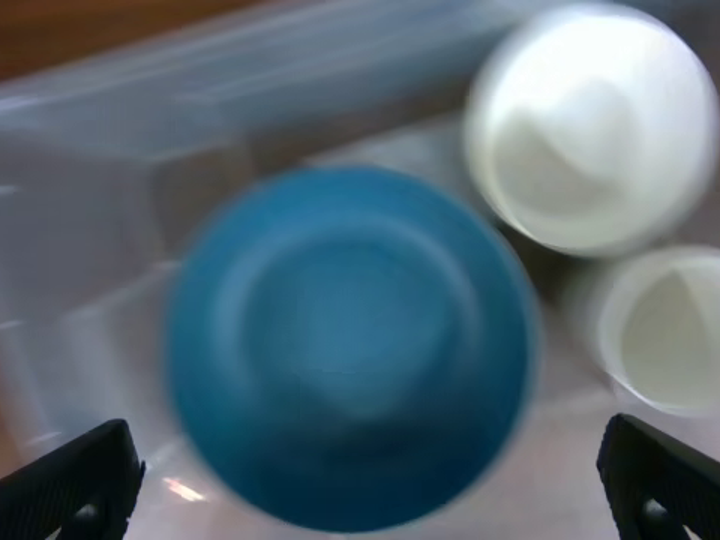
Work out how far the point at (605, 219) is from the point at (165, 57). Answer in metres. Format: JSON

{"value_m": 0.24}

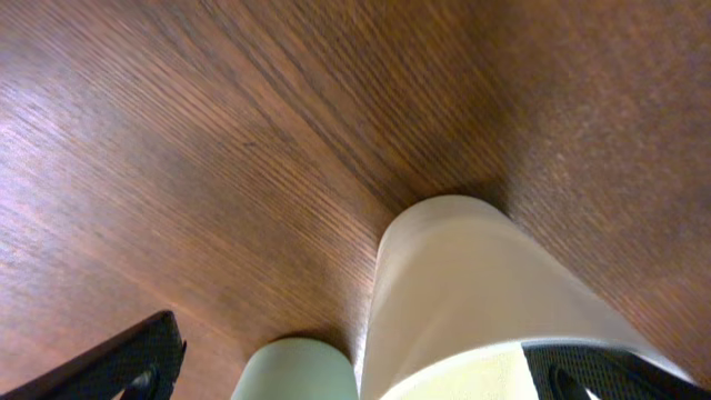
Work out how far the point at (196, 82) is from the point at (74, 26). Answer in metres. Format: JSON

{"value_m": 0.04}

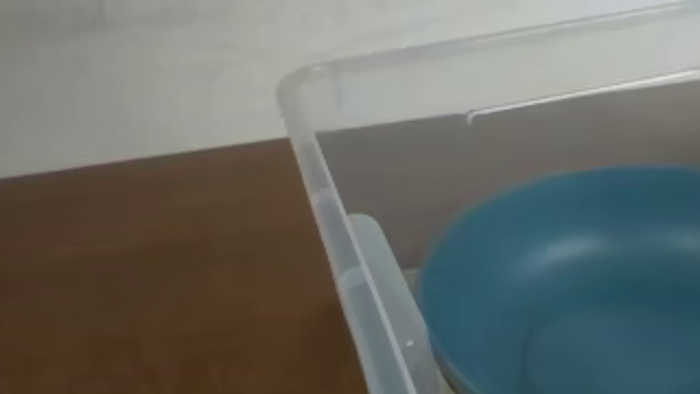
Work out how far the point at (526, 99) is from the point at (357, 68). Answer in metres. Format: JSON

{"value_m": 0.10}

